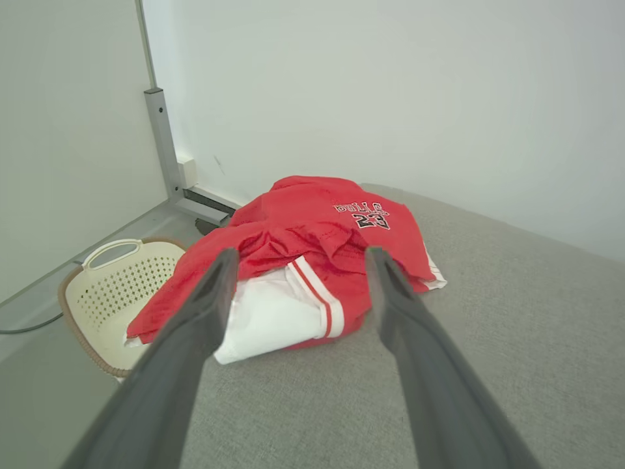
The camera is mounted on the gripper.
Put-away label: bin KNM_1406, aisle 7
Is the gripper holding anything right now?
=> No, there is nothing between its open fingers.
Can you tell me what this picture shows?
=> A red and white garment with the number 23 on it lies crumpled on a grey surface, partly over a cream-coloured basket, with two gripper fingers in the foreground.
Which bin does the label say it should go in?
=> It should go in bin KNM_1406.
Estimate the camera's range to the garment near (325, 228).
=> approx. 28.5 centimeters
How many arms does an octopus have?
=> An octopus has eight arms.
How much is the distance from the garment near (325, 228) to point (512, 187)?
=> approx. 47.0 centimeters
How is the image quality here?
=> Bright and slightly hazy, with blurry gripper fingers.
